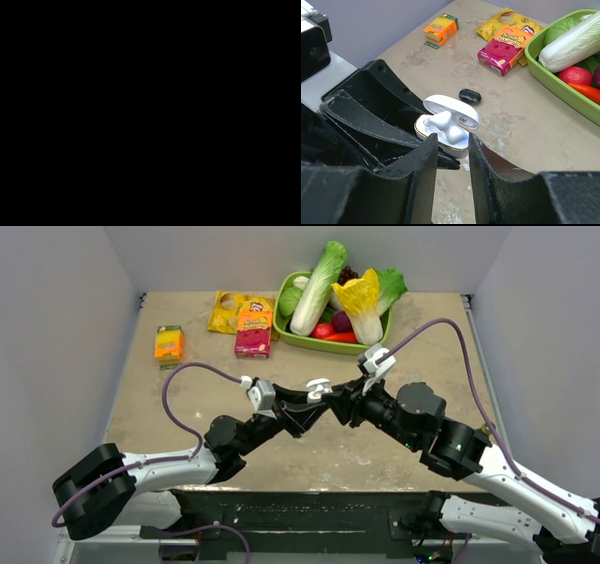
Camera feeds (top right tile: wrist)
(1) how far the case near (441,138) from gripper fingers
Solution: Something like 0.9 cm.
